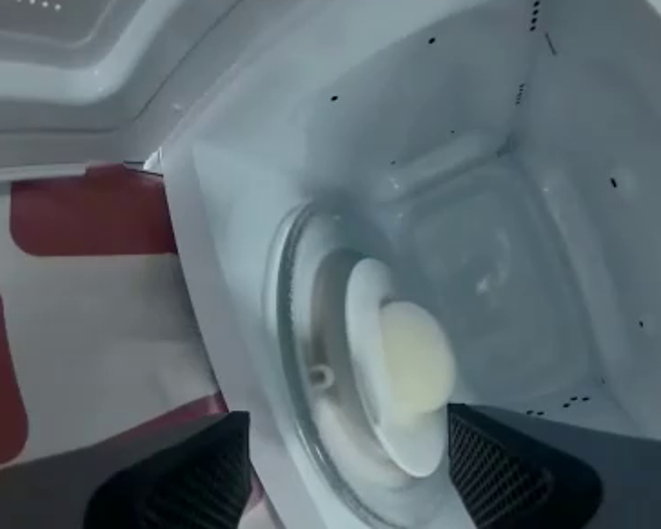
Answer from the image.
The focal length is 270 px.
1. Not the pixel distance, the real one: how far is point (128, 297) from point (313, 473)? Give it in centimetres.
Around 10.9cm
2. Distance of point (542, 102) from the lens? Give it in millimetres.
Around 150mm
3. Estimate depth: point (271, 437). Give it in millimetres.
Around 97mm
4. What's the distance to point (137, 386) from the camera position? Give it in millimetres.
Around 97mm
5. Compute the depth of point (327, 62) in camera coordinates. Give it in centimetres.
Around 10.4cm
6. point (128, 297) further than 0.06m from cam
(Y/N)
Y
